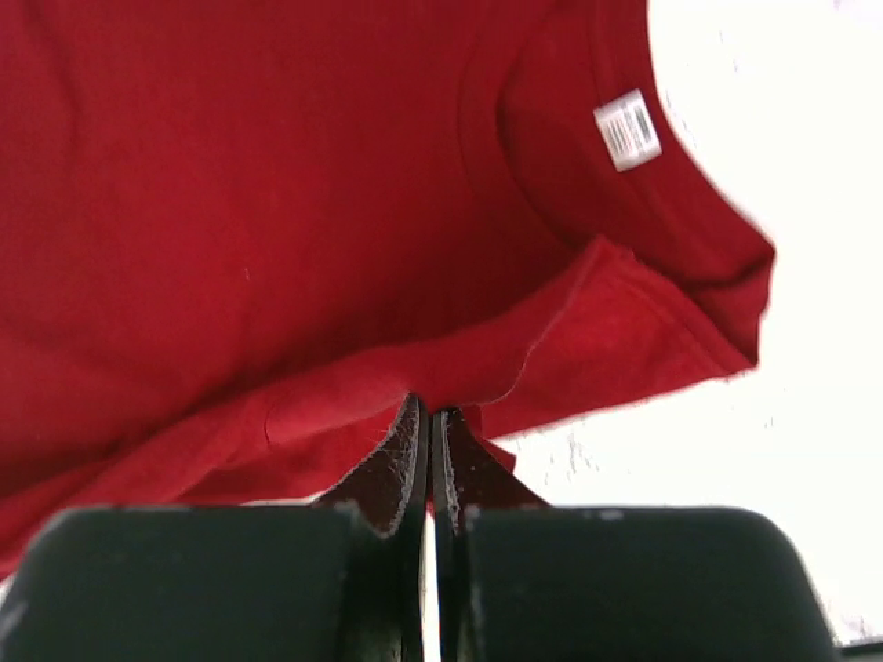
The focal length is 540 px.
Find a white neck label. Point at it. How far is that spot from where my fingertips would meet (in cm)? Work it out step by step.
Where the fingertips would meet: pixel (431, 407), depth ≈ 14.9 cm
White neck label: pixel (628, 130), depth ≈ 23.9 cm
Forward = object depth - fingertip depth = 23.9 - 14.9 = 9.0 cm
Right of the fingertips ≈ 8.6 cm
Down from the fingertips ≈ -11.1 cm
Distance = sqrt(forward^2 + right^2 + down^2) = sqrt(9.0^2 + 8.6^2 + (-11.1)^2) = 16.7 cm
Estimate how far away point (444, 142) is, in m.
0.26
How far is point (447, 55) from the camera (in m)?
0.24
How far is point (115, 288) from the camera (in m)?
0.33
